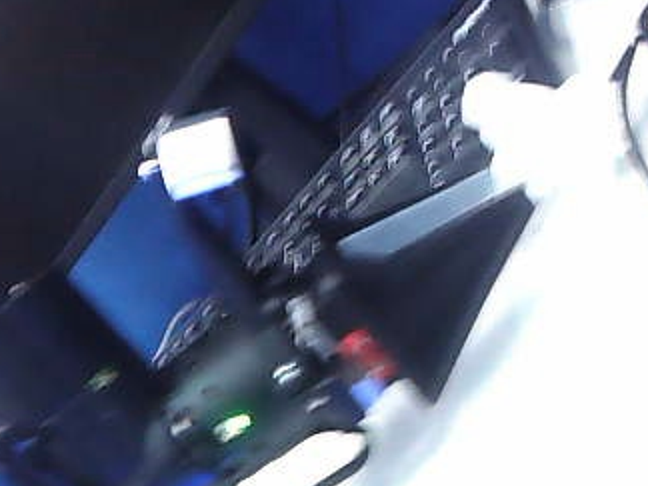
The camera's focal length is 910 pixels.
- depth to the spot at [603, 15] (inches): 17.8
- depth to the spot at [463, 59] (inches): 19.9
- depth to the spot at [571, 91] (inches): 14.8
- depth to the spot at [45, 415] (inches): 13.2
